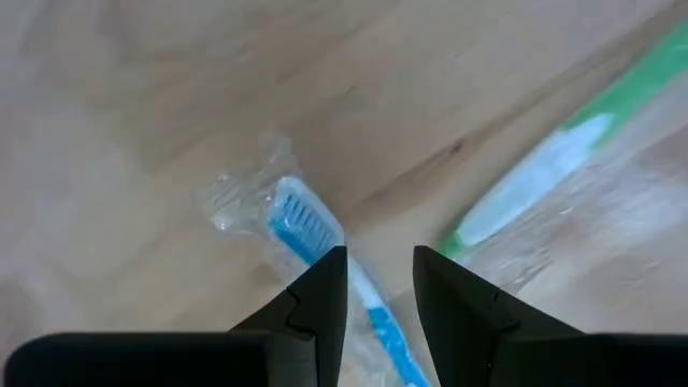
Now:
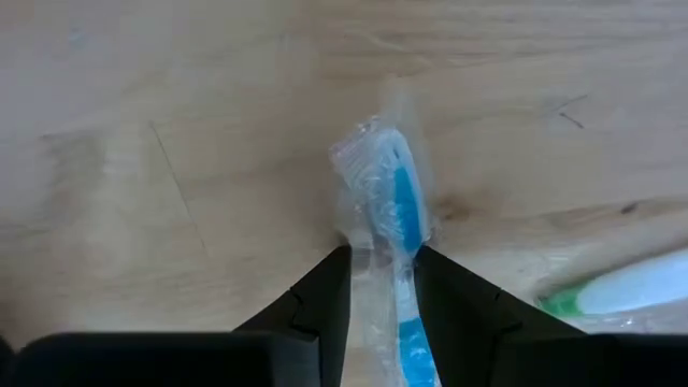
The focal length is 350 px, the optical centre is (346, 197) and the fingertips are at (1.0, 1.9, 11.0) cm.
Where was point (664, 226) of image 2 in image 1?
[495, 148]
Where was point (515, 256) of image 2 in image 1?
[397, 221]
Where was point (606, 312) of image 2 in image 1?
[483, 238]
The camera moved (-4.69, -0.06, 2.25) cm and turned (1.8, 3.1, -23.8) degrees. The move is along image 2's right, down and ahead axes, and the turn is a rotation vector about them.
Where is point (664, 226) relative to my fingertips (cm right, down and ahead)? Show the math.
In image 1: (495, 148)
Lens distortion: small
Without the rotation = (495, 148) rotated by (-1.8, -3.1, 23.8) degrees = (478, 219)
Parallax in x = 478 - 664 = -186 px
Pixels from centre = 478 - 346 = 132 px
Depth = (focal length · move right - pixels from centre · move ahead) / parallax = (350 · (-4.69) - 132 · 2.25) / (-186) = (-1641.5 - 297) / (-186) = -1938.5 / (-186) = 10.4 cm
Right of the camera ≈ 9.6 cm
Down from the camera ≈ 0.9 cm
Offset = (right, down, depth) - fingertips = (9.6, 0.9, 10.4) - (1.0, 1.9, 11.0) = (8.6, -1.0, -0.6) cm
Would closing now pinch that exact spot? no
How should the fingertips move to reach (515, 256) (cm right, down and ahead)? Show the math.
In image 1: (397, 221)
Lens distortion: small
Without the rotation = (397, 221) rotated by (-1.8, -3.1, 23.8) degrees = (362, 246)
Parallax in x = 362 - 515 = -153 px
Pixels from centre = 362 - 346 = 16 px
Depth = (focal length · move right - pixels from centre · move ahead) / parallax = (350 · (-4.69) - 16 · 2.25) / (-153) = (-1641.5 - 36) / (-153) = -1677.5 / (-153) = 11.0 cm
Right of the camera = (x - centre x) · depth / focal length = (515 - 346) · 11.0 / 350 = 5.3 cm
Down from the camera = (y - centre y) · depth / focal length = (256 - 197) · 11.0 / 350 = 1.9 cm
Offset = (right, down, depth) - fingertips = (5.3, 1.9, 11.0) - (1.0, 1.9, 11.0) = (4.3, 0.0, 0.0) cm
Would closing now pinch that exact spot? maybe
